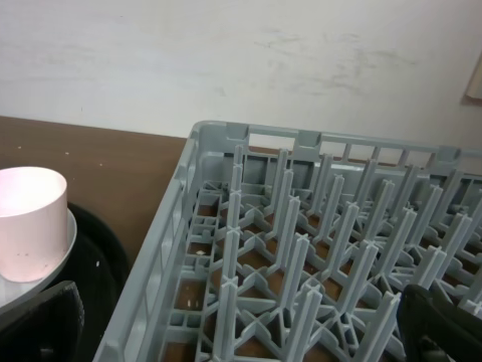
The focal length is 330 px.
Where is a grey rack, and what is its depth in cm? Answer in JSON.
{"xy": [402, 222], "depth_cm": 30.2}
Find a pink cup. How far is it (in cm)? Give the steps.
Position in the image: (11, 201)
Endpoints: (11, 168), (13, 281)
Apparent span = √((13 − 11)² + (281 − 168)²) = 113 px
True span ≈ 9.7 cm
Depth = focal length × true span / apparent span = 330 × 9.7 / 113 = 28.3 cm
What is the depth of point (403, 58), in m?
0.544
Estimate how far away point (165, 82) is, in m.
0.589
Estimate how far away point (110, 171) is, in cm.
49.5
